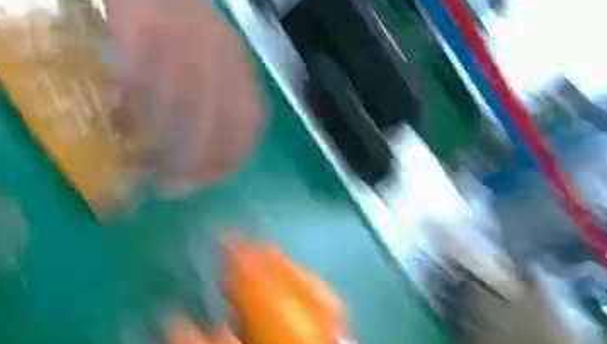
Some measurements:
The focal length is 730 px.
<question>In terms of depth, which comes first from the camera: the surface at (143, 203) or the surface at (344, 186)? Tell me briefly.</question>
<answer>the surface at (143, 203)</answer>
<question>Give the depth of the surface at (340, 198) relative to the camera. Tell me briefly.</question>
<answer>Approximately 900 mm.</answer>
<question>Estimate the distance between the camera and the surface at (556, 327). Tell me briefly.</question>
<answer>Roughly 955 mm.</answer>
